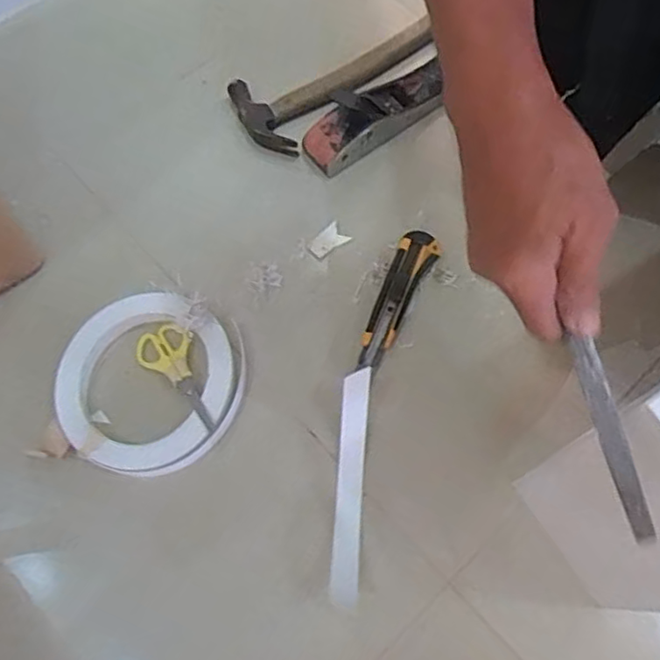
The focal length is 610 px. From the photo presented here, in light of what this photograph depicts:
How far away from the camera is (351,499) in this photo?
1.743 feet

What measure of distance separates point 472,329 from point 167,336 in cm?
29.8

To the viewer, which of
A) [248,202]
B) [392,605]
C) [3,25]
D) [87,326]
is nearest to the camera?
[392,605]

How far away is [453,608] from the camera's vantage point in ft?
1.687

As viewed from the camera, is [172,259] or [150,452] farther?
[172,259]

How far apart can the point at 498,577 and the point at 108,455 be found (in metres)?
0.354

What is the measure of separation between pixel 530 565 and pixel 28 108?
0.708 metres

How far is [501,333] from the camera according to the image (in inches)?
23.60

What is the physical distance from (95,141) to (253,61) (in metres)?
0.224

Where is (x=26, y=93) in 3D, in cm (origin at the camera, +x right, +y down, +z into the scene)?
(-35.2, -27.5, 70.9)

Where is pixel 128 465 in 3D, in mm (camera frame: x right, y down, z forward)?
(-176, 118, 535)

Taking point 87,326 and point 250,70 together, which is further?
point 250,70

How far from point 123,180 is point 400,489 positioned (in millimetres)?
445

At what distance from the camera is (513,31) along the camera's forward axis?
296 millimetres

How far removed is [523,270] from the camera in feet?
0.999

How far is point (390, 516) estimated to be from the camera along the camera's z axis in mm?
550

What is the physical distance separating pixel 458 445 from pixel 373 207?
26.3cm

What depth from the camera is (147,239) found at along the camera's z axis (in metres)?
0.652

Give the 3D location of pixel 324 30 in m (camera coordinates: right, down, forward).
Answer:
(-0.008, -0.396, 0.808)

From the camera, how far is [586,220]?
0.980 feet

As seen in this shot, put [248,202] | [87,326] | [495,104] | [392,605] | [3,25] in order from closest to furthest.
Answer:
[495,104], [392,605], [87,326], [248,202], [3,25]

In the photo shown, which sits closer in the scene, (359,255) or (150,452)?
(150,452)

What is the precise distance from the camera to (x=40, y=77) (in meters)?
0.727
